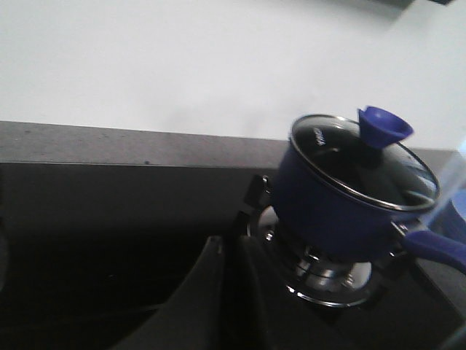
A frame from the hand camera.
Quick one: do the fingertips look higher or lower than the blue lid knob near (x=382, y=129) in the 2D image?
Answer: lower
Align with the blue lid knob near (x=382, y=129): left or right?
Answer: right
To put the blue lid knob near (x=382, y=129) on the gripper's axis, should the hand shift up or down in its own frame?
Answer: down
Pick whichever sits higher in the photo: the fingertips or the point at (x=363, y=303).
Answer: the fingertips
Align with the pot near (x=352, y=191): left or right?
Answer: right
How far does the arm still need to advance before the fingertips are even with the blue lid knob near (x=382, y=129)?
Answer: 237 millimeters
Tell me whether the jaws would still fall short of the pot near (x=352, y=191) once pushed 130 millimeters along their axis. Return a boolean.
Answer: true
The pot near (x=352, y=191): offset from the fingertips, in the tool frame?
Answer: right by 109 millimeters, down by 67 millimeters and forward by 194 millimeters
